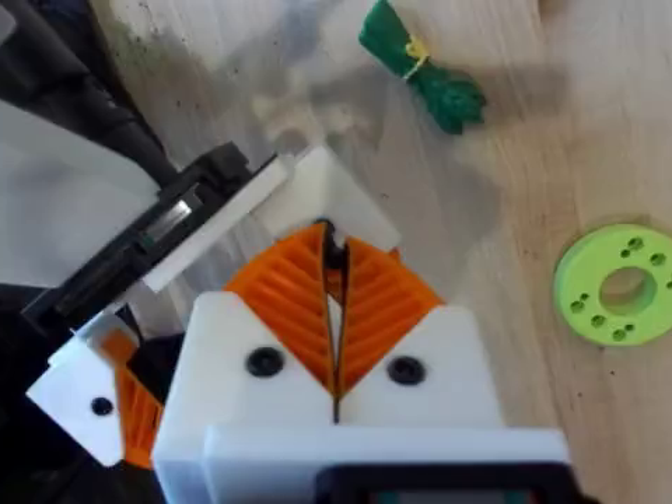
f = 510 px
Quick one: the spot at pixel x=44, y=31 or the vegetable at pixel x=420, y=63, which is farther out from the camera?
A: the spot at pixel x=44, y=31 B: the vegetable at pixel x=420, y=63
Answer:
B
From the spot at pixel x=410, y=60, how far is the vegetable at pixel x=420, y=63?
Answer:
0.3 inches.
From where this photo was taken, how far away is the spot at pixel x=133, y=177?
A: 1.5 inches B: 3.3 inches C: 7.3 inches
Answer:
C
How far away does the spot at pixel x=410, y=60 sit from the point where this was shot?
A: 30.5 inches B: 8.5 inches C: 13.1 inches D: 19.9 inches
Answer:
C
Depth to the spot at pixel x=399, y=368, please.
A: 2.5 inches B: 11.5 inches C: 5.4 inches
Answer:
C
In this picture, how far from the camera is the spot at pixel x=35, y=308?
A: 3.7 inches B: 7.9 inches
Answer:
B
